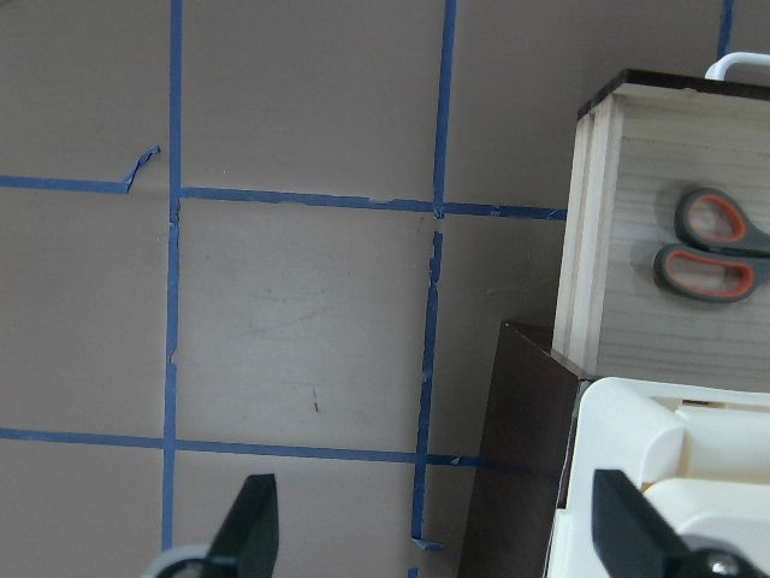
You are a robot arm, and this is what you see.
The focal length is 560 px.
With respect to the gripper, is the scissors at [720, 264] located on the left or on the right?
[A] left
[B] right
B

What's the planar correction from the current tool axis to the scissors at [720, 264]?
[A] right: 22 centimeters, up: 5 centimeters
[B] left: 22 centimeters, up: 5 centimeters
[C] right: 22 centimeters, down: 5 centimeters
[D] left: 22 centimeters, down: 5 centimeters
A

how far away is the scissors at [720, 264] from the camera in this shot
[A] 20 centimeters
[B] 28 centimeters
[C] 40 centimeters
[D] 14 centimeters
C

